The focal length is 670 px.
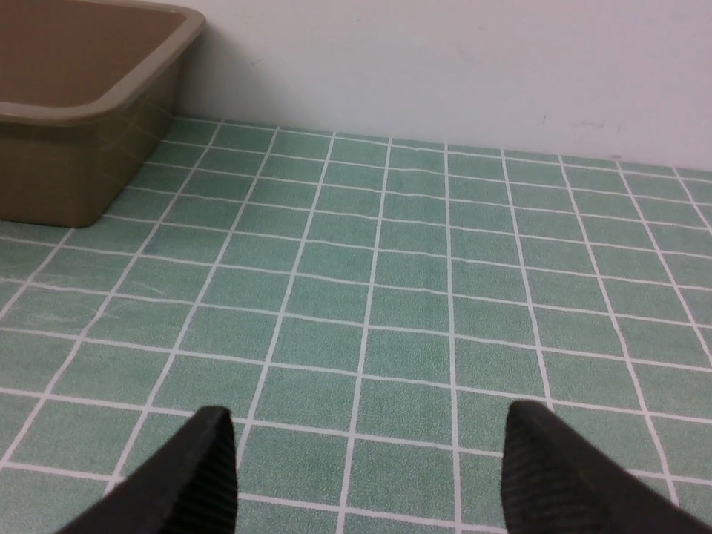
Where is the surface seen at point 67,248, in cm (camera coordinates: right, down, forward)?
(-17.4, -1.1, 40.4)

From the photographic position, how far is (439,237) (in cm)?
45.2

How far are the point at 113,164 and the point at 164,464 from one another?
0.370m

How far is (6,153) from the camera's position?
0.381 meters

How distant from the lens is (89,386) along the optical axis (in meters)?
0.315

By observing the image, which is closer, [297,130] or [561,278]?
[561,278]

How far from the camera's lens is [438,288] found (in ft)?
1.326

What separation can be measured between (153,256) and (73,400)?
11.9cm

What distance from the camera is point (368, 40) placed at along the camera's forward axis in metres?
0.535

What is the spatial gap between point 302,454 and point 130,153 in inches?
10.27

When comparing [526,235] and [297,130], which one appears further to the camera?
[297,130]

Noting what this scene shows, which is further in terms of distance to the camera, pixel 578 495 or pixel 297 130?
pixel 297 130

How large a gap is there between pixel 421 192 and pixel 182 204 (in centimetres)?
17.4

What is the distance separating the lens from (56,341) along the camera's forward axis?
13.32 inches

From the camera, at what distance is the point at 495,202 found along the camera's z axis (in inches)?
19.64

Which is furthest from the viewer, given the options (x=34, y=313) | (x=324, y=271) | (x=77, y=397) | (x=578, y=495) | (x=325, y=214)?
(x=325, y=214)

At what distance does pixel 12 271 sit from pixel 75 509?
0.173 m

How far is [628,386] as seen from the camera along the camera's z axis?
34.8 cm

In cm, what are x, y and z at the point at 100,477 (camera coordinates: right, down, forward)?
(-10.5, 8.6, 27.5)

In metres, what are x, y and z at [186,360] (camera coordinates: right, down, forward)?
(-0.085, 0.047, 0.335)

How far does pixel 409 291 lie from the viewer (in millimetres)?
399

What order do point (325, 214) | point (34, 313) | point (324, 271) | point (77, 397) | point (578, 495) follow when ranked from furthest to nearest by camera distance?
point (325, 214) > point (324, 271) > point (34, 313) > point (77, 397) > point (578, 495)

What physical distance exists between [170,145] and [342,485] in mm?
342
